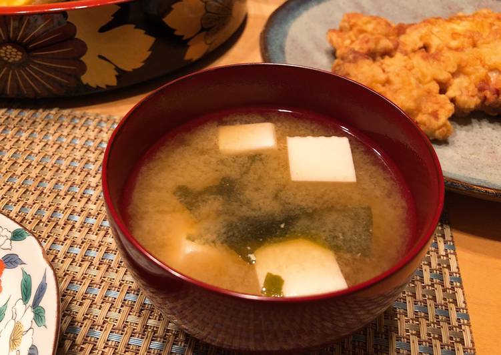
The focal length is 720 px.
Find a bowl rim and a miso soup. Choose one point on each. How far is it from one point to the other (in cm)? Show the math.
Bowl rim: at (256, 297), depth: about 20.7 cm
Miso soup: at (271, 204), depth: about 26.6 cm
Difference across the image: about 2.5 cm
Depth difference = 26.6 - 20.7 = 5.9 cm
Straight-line distance = sqrt(difference across the image^2 + depth difference^2) = sqrt(2.5^2 + 5.9^2) = 6.4 cm
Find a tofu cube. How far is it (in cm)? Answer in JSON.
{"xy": [300, 267], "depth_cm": 23.9}
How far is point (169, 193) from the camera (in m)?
0.268
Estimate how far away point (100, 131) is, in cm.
36.6
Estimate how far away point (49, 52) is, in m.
0.355
